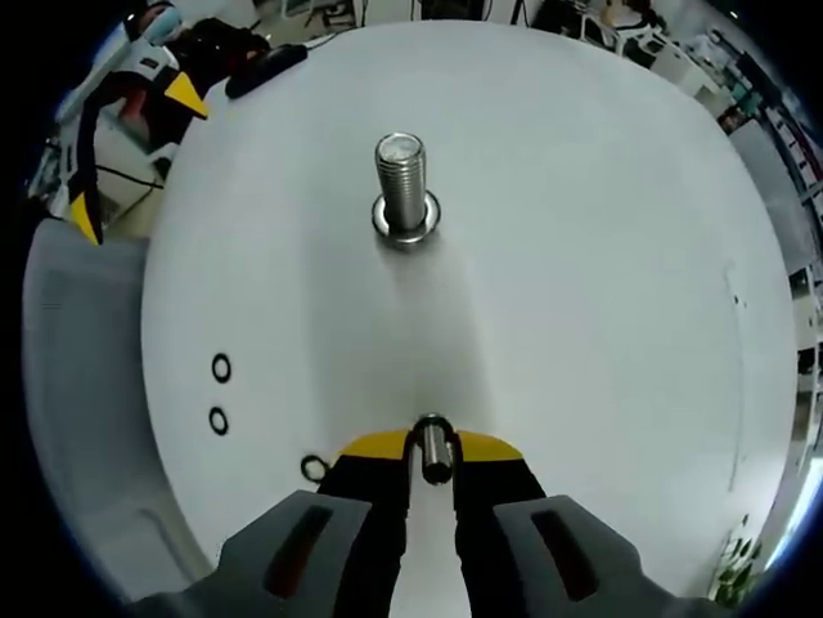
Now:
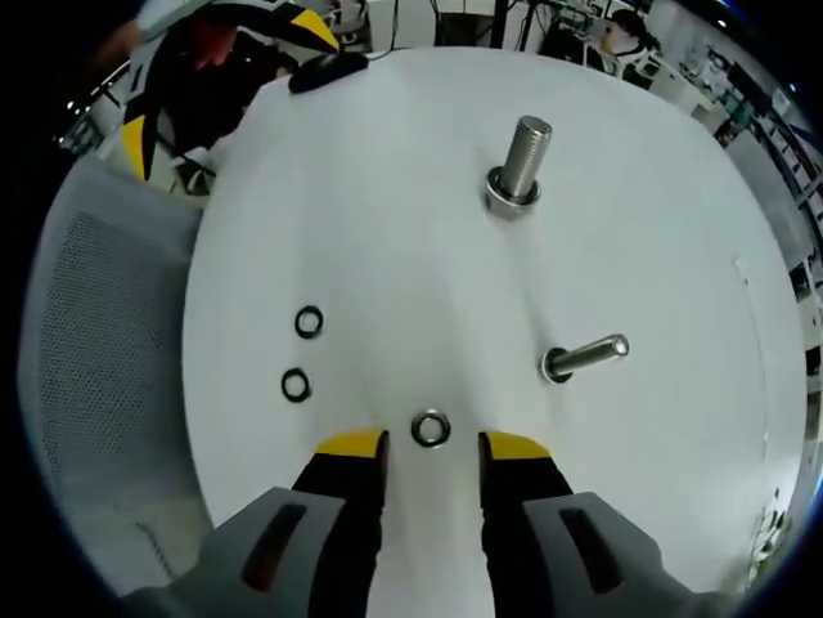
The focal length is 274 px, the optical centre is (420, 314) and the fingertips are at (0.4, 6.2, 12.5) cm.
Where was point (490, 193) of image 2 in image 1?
[380, 226]
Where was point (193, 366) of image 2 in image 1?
[154, 396]
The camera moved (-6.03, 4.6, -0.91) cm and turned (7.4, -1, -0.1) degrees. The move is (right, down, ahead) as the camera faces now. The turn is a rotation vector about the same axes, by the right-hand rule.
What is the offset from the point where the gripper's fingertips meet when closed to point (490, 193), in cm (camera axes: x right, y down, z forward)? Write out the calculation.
Match in image 1: (380, 226)
Lens distortion: too large to triangulate
Depth by eye ≈ 15.3 cm
Right of the camera ≈ 4.3 cm
Down from the camera ≈ -7.4 cm
From the fingertips = (right, down, depth) - fingertips = (4.3, -7.4, 15.3) - (0.4, 6.2, 12.5) = (3.9, -13.6, 2.8) cm
Is that point where the fingertips would close? no
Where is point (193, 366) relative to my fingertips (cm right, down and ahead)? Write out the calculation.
Match in image 1: (154, 396)
Lens distortion: too large to triangulate
Depth by eye ≈ 13.7 cm
Right of the camera ≈ -15.5 cm
Down from the camera ≈ 3.6 cm
From the fingertips = (right, down, depth) - fingertips = (-15.5, 3.6, 13.7) - (0.4, 6.2, 12.5) = (-15.9, -2.6, 1.2) cm
Is that point where the fingertips would close? no
